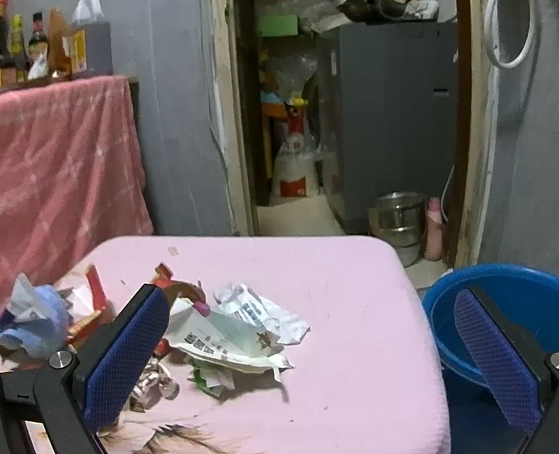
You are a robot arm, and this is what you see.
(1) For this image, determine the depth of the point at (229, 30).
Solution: 73.2 cm.
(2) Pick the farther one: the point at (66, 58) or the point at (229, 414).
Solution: The point at (66, 58).
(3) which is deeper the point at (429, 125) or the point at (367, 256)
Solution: The point at (429, 125).
